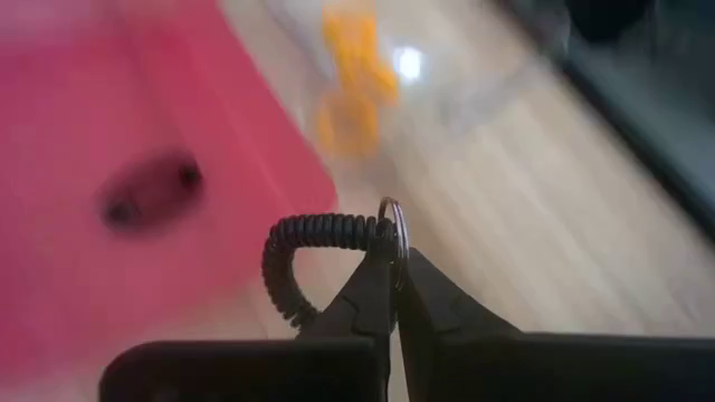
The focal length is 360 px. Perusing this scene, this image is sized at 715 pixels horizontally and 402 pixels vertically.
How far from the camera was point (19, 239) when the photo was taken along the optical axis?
0.201m

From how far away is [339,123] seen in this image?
0.946 feet

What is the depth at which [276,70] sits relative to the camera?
0.971ft

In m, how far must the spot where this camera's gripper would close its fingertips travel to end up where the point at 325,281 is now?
0.132

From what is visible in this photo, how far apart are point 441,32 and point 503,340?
38.3cm

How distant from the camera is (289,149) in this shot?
26.8 cm

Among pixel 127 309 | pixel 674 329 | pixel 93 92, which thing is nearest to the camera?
pixel 127 309

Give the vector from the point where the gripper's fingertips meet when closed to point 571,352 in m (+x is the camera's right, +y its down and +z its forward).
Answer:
(0.011, -0.004, -0.074)

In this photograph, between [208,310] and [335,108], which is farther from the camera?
[335,108]

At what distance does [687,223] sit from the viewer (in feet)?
1.108

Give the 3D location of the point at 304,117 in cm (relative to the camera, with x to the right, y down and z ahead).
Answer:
(-3.9, -6.7, 28.3)

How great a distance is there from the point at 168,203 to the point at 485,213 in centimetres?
22.9

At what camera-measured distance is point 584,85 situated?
1.261 ft

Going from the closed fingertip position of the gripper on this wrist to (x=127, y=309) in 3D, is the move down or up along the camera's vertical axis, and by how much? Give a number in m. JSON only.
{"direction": "down", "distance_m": 0.041}

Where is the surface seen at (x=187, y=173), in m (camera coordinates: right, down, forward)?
(-0.111, -0.020, 0.239)

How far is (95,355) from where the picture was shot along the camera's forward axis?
18.8 centimetres

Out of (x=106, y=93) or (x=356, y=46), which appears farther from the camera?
(x=356, y=46)

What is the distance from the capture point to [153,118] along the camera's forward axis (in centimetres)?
25.2

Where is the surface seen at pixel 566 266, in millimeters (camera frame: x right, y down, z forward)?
(169, 50, 285)

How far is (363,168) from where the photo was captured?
0.910ft

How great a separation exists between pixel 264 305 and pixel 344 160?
120mm

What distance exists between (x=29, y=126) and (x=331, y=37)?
232 mm

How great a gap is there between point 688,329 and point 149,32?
488mm

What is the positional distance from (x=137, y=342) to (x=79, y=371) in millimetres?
28

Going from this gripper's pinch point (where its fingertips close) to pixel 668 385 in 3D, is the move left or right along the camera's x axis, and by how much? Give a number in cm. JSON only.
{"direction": "right", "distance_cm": 2.1}

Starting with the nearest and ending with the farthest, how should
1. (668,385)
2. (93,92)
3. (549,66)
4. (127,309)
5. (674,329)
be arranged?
1. (668,385)
2. (127,309)
3. (93,92)
4. (674,329)
5. (549,66)
